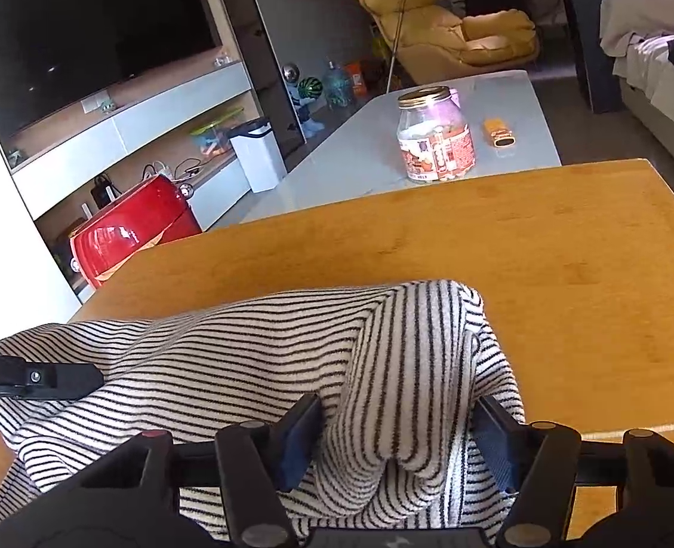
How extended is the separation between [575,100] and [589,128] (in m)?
0.601

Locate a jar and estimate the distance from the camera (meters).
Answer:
(437, 137), 0.666 meters

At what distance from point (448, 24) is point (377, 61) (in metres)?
3.251

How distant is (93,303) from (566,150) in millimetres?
1829

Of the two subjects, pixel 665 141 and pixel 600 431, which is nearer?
pixel 600 431

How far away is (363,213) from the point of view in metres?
0.386

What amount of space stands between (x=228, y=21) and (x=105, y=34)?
0.953 meters

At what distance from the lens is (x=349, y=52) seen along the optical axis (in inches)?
178.01

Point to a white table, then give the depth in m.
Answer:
[517, 98], 1.041 m

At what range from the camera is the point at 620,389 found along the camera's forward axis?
0.151 metres

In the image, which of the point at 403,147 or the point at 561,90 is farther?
the point at 561,90

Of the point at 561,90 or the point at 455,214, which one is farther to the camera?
the point at 561,90

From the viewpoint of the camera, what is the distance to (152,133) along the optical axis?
1.980 m

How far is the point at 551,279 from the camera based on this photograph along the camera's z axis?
22.4 cm

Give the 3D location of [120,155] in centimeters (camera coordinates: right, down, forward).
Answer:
(-99.5, -54.1, 180.8)

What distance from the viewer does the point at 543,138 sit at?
736 millimetres

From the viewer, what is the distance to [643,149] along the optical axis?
143.9 centimetres

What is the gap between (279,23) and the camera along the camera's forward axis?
3.194m

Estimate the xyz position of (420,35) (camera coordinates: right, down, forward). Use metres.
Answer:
(0.417, -1.317, 2.173)
